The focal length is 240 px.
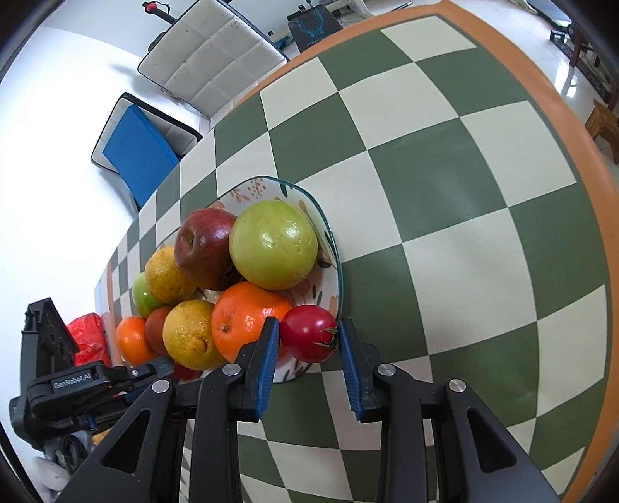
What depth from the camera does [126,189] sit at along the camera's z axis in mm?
872

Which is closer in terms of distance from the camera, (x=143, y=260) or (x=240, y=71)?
(x=143, y=260)

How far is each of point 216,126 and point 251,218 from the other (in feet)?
0.70

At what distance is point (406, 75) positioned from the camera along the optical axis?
0.14m

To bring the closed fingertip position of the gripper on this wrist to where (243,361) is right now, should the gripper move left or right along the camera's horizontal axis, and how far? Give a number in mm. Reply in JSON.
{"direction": "left", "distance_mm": 26}

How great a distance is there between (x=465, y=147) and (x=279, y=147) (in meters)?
0.15

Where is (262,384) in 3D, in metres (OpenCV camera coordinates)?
(-0.015, 0.041, 0.071)

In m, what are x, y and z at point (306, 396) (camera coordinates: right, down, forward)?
(-0.001, 0.106, 0.169)

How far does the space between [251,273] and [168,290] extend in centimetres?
11.4

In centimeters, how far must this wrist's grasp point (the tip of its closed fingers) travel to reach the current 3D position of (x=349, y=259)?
5.6

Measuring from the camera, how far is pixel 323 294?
0.15 meters

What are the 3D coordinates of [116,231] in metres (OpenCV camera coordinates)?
(-0.843, -0.135, 0.794)

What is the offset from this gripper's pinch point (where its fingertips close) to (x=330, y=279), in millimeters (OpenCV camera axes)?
(12, -26, 12)

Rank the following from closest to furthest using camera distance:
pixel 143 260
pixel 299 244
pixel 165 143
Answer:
pixel 299 244 → pixel 143 260 → pixel 165 143

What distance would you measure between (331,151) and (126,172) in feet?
3.27

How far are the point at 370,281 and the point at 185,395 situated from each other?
12.5cm

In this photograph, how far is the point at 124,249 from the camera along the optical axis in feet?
1.32

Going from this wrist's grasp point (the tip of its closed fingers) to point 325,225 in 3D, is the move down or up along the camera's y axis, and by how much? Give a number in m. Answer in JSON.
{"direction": "up", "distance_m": 0.058}

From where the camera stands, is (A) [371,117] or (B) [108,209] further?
(B) [108,209]

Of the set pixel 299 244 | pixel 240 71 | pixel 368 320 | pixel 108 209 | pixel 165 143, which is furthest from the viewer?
pixel 108 209

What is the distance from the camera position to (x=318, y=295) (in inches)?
6.08

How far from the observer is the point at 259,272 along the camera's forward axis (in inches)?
5.19

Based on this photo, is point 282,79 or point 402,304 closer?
point 402,304

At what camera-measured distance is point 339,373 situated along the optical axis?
15.8cm

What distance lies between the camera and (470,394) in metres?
0.05

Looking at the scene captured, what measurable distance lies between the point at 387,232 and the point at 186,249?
13.8cm

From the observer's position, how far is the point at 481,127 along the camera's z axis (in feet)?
0.38
